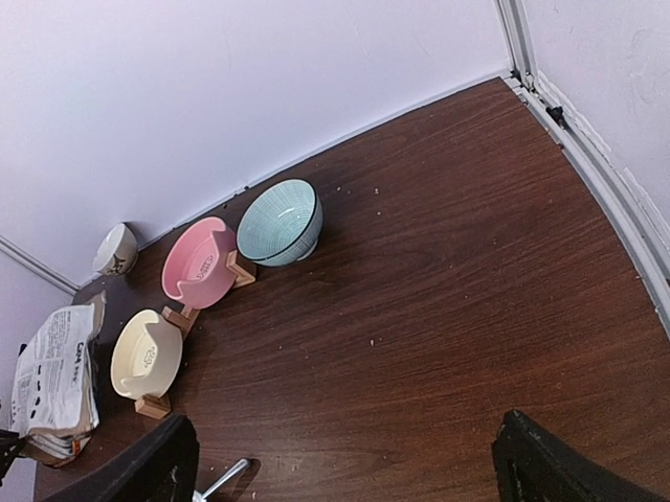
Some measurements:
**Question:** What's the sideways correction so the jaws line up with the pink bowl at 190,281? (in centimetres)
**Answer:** The lateral move that lines the hand up with the pink bowl at 190,281 is 18.1 centimeters to the left.

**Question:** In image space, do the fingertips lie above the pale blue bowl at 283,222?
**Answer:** No.

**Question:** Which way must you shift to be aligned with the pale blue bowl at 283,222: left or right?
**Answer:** Relative to my fingers, the pale blue bowl at 283,222 is on my left.

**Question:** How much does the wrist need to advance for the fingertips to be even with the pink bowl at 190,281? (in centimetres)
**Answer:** Looking down the gripper's axis, the fingertips are behind the pink bowl at 190,281 by 28.4 centimeters.

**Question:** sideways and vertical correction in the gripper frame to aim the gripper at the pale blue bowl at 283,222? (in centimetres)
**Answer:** Aligning the claw with the pale blue bowl at 283,222 in the gripper frame takes 7.4 centimeters to the left and 5.8 centimeters down.

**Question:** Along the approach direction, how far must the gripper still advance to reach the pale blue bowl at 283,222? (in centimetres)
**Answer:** Measured along the approach axis, the fingertips are short of the pale blue bowl at 283,222 by 35.2 centimeters.

